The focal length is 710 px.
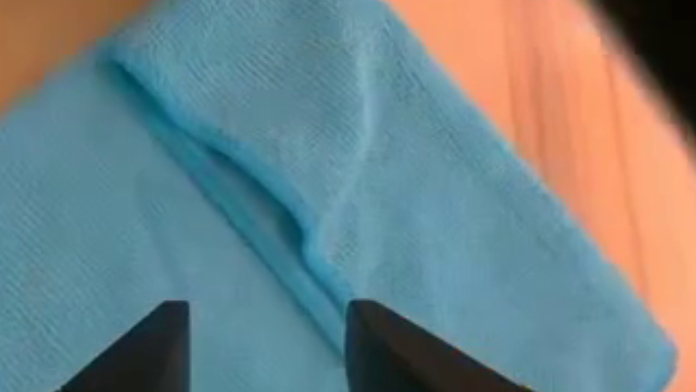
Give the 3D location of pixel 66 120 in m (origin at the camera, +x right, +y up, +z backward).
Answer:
(-0.079, 0.021, -0.188)

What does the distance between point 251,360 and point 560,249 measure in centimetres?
12.1

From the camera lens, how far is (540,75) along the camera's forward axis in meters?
0.284

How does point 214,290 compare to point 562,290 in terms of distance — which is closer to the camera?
point 214,290

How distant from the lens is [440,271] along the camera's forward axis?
236mm

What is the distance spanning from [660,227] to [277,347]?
0.543 feet

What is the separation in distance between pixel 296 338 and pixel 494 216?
86 millimetres

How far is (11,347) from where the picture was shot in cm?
16.6

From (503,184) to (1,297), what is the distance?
0.166m

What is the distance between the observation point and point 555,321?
0.252m

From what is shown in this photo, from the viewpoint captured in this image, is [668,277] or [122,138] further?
[668,277]

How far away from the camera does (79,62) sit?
0.641 ft

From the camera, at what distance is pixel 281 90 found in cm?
21.9

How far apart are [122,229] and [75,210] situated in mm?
14

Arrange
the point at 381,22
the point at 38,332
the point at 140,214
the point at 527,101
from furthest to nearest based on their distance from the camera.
the point at 527,101, the point at 381,22, the point at 140,214, the point at 38,332

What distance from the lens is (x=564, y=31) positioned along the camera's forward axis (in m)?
0.297

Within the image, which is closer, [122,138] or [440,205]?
[122,138]

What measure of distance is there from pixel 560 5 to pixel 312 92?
0.425ft

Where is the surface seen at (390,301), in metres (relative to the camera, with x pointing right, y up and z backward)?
(0.012, -0.032, -0.223)

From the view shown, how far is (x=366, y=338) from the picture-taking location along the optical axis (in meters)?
0.101

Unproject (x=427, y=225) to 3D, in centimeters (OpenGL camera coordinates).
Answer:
(2.4, -1.0, -23.8)

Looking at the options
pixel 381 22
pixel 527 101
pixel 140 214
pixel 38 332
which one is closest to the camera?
pixel 38 332

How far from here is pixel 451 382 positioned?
0.081 m
